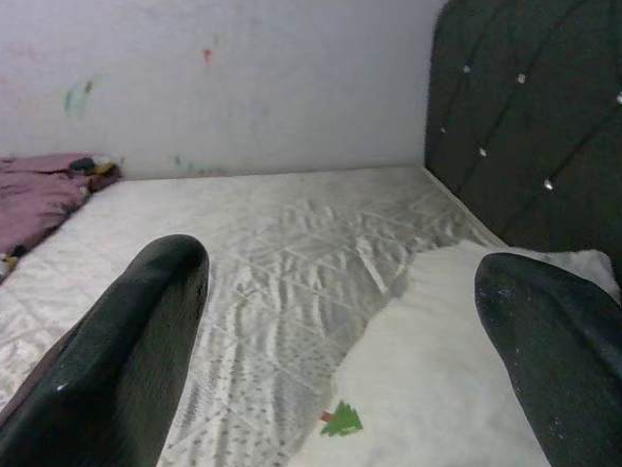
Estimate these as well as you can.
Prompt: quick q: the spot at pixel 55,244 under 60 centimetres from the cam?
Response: no

